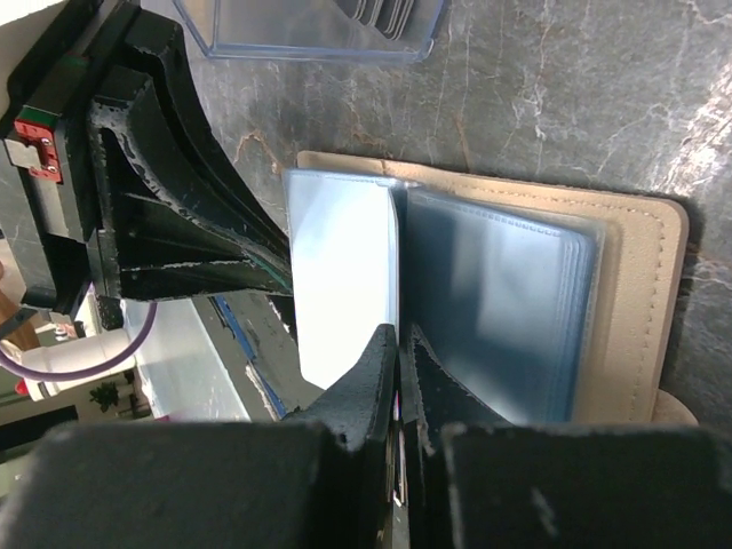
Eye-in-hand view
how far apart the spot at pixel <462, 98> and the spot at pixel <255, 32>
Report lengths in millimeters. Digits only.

150

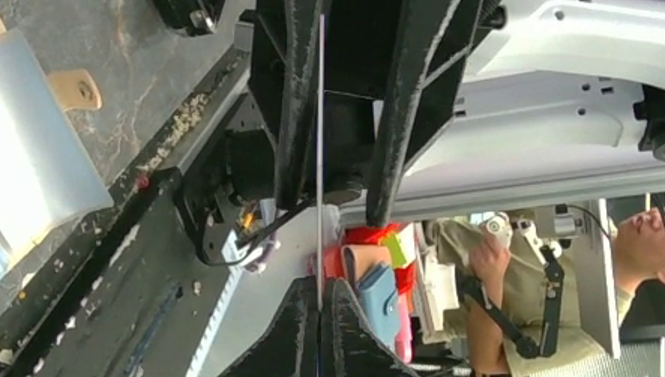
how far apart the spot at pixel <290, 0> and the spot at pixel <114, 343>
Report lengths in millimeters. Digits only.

296

